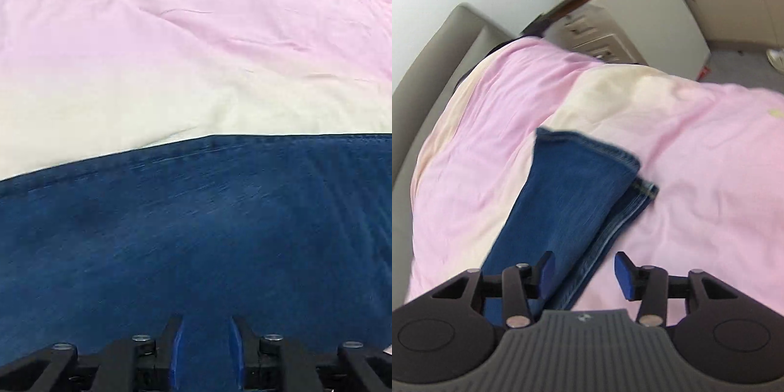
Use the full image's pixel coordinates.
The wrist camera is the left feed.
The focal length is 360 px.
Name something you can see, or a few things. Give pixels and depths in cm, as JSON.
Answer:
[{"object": "jeans", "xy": [207, 222], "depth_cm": 25.5}, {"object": "bed", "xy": [159, 48], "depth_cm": 42.9}]

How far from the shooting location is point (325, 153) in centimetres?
30.4

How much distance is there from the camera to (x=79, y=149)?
0.965 feet

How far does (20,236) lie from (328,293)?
205mm

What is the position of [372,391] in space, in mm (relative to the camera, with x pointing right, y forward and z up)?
(38, 63, -41)

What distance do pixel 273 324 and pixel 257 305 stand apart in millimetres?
16

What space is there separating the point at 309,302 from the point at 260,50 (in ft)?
1.108

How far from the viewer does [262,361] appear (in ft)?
0.304

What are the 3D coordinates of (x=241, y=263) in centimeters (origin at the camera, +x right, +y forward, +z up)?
(3.0, 23.6, -4.4)

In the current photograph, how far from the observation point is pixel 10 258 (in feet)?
0.643

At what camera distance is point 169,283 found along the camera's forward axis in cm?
21.8

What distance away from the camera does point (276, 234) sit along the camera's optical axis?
0.255m

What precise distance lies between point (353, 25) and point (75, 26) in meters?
0.409

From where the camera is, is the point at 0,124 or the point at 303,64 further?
the point at 303,64

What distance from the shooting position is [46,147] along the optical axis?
291 millimetres

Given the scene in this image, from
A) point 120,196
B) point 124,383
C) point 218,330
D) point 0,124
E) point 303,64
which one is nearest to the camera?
point 124,383

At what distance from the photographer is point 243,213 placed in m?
0.264
